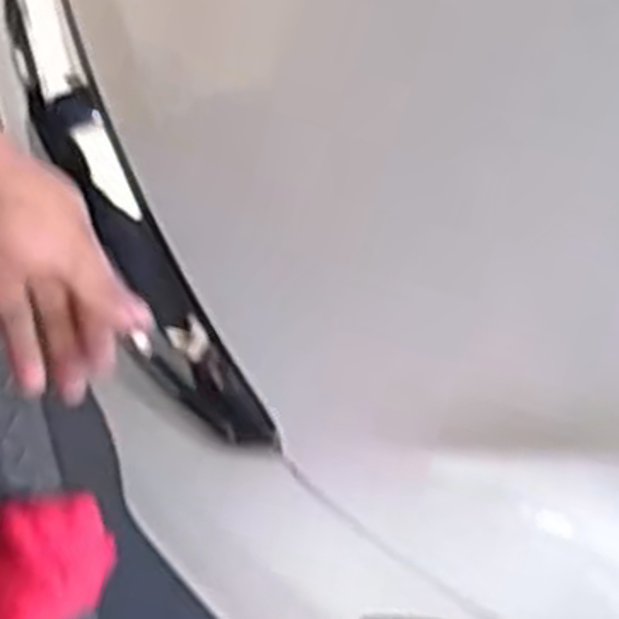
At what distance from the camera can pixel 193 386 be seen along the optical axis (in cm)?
75.8

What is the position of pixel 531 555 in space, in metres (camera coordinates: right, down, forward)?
(0.120, 0.133, 0.658)

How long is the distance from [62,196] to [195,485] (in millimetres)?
329

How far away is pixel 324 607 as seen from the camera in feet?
2.563

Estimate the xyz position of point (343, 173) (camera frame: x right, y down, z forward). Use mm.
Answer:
(28, -114, 1008)

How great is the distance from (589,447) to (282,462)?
0.617 feet

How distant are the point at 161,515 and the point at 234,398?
7.99 inches

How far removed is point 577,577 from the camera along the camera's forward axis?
642 millimetres

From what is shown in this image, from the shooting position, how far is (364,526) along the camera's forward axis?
69.3 centimetres

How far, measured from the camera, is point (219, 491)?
2.611ft

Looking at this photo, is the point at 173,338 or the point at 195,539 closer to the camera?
the point at 173,338

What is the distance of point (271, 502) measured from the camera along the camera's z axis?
0.749 metres

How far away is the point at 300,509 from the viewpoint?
0.727 m

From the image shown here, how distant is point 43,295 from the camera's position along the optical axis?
2.011 feet

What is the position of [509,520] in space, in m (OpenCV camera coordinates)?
(0.111, 0.119, 0.680)

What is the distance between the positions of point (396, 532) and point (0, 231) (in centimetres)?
29.6

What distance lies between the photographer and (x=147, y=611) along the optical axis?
4.177 ft

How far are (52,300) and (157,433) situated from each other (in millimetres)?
225

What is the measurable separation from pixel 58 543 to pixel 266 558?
0.944 feet
